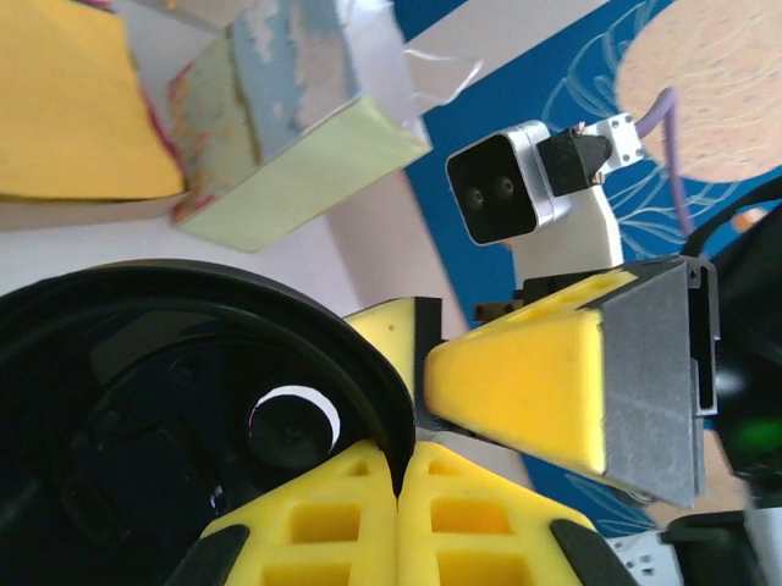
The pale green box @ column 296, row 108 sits 431 mm from the camera.
